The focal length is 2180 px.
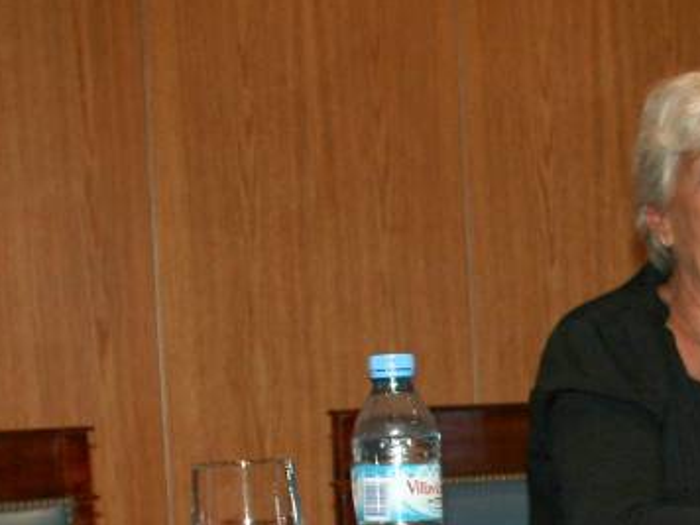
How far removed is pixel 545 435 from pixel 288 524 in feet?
2.84

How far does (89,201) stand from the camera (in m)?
5.38

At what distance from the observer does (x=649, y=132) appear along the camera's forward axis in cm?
295

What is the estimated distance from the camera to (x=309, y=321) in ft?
18.3

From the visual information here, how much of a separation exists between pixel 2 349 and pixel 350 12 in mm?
1231

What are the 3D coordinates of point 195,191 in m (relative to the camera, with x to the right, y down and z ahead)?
(-0.38, -0.18, 5.49)

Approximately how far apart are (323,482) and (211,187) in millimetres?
785

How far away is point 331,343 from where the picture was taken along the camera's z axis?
558 centimetres

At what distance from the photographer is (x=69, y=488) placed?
9.55 ft

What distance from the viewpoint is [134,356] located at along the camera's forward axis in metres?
5.41

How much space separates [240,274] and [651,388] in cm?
294

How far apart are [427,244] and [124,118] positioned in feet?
2.77

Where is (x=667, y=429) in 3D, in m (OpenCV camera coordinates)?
(0.39, 0.21, 2.67)

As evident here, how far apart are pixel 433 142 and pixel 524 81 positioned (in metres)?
0.31

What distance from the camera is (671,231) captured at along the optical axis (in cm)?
291

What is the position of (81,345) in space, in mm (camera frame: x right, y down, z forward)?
(-638, 198, 5352)

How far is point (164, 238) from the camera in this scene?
215 inches

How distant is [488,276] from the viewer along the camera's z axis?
573 cm
